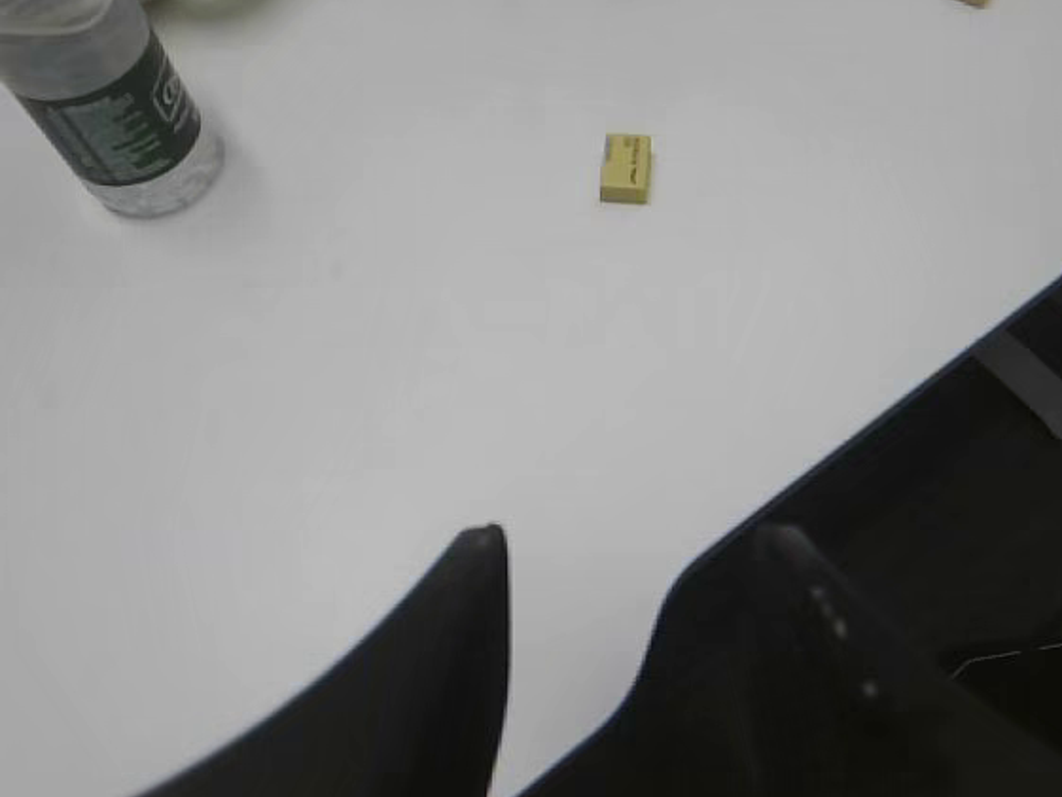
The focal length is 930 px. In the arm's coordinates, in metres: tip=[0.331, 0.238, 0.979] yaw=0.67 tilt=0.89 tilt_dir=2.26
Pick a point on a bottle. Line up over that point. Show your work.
Bottle: at (86, 65)
Where the gripper would land: (623, 770)
Offset right in the picture ≈ -0.202 m
Offset up in the picture ≈ 0.231 m
Picture right, in the arm's axes = (cos(yaw), sin(yaw)) = (cos(0.67), sin(0.67)) = (0.784, 0.621)
Picture up, in the arm's axes = (-sin(yaw), cos(yaw)) = (-0.621, 0.784)
Move = offset right × picture right + offset up × picture up = -0.202 × (0.784, 0.621) + 0.231 × (-0.621, 0.784) = (-0.302, 0.056) m
Target = tip + move = (0.331, 0.238) + (-0.302, 0.056) = (0.029, 0.294) m
Distance to move = √((-0.302)² + 0.056²) = 0.307 m
Lined up before moving (within 0.02 m)? 0.307 ≥ 0.02, so no
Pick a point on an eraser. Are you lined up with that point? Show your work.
Eraser: at (629, 152)
Where the gripper would land: (623, 770)
Offset right in the picture ≈ 0.001 m
Offset up in the picture ≈ 0.254 m
Picture right, in the arm's axes = (cos(yaw), sin(yaw)) = (cos(0.67), sin(0.67)) = (0.784, 0.621)
Picture up, in the arm's axes = (-sin(yaw), cos(yaw)) = (-0.621, 0.784)
Move = offset right × picture right + offset up × picture up = 0.001 × (0.784, 0.621) + 0.254 × (-0.621, 0.784) = (-0.157, 0.200) m
Target = tip + move = (0.331, 0.238) + (-0.157, 0.200) = (0.174, 0.438) m
Distance to move = √((-0.157)² + 0.200²) = 0.254 m
Lined up (within 0.02 m)? 0.254 ≥ 0.02, so no
